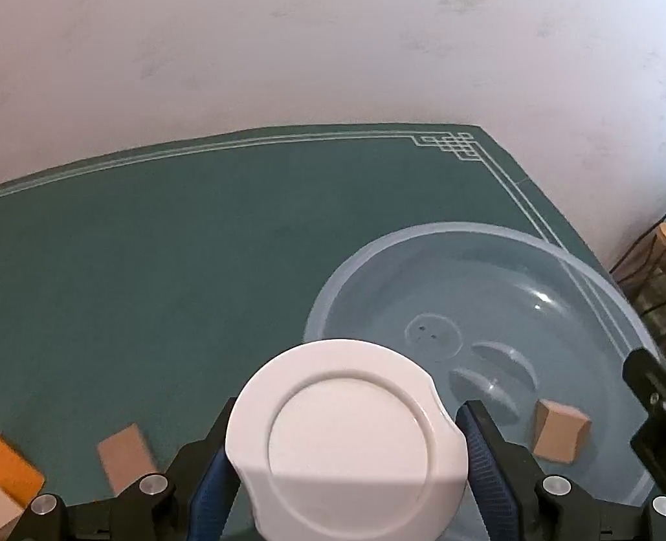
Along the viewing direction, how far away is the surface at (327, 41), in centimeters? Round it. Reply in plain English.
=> Approximately 40 cm.
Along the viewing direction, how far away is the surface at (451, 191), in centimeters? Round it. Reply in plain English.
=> Approximately 36 cm.
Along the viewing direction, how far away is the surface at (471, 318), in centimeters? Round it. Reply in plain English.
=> Approximately 24 cm.
